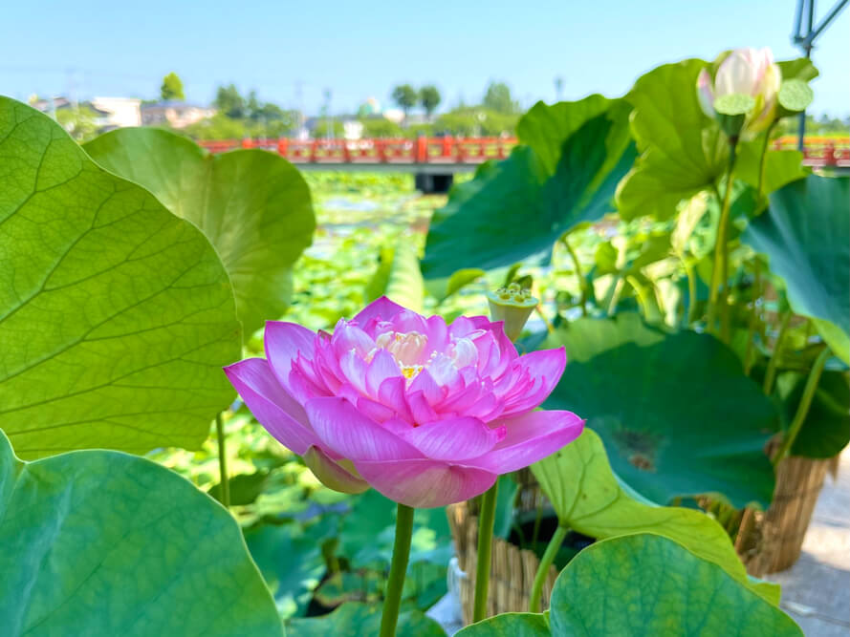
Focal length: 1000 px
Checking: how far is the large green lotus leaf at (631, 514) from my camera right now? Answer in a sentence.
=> The large green lotus leaf at (631, 514) is at a depth of 28.5 inches.
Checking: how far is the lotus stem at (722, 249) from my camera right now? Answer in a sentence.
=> The lotus stem at (722, 249) is at a depth of 45.0 inches.
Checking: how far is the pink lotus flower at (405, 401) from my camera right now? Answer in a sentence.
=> The pink lotus flower at (405, 401) is at a depth of 20.7 inches.
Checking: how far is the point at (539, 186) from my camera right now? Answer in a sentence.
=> The point at (539, 186) is at a depth of 51.9 inches.
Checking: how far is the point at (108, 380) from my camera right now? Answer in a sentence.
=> The point at (108, 380) is at a depth of 27.1 inches.
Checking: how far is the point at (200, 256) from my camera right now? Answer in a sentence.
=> The point at (200, 256) is at a depth of 26.3 inches.
